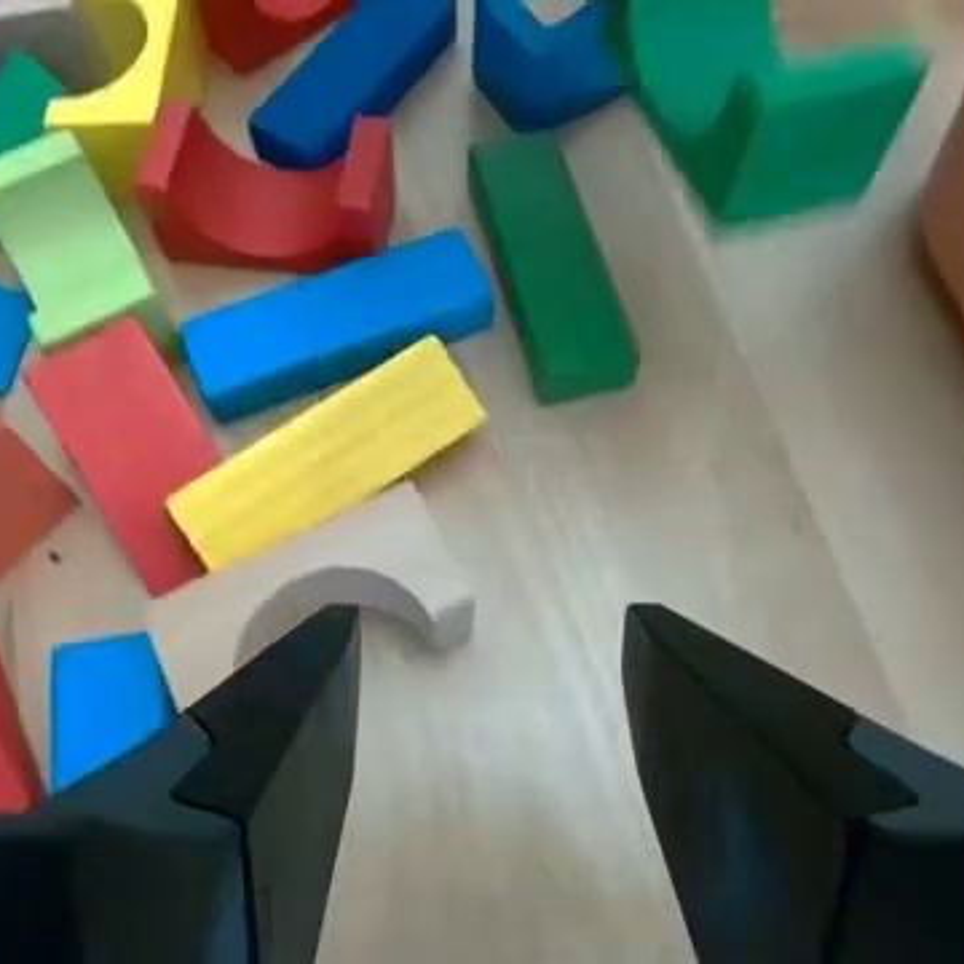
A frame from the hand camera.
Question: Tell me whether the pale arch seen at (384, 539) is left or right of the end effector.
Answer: Left

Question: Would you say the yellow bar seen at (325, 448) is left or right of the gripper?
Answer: Left

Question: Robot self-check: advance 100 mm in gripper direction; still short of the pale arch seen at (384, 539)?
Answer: No

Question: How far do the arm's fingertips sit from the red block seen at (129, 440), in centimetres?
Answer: ~11.9 cm

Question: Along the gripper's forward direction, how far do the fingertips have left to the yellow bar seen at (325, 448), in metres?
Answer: ~0.087 m

